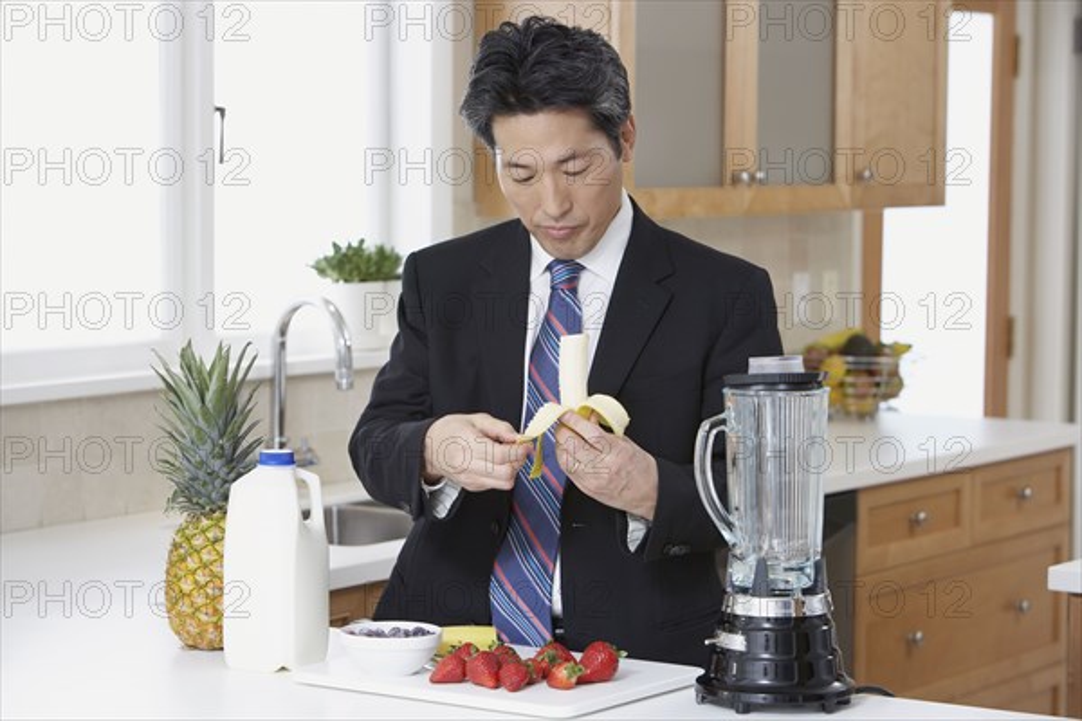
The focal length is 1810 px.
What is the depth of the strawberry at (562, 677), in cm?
202.1
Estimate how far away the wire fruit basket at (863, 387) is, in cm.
465.6
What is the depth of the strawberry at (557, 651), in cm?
209.5
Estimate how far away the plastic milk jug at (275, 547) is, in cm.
214.5
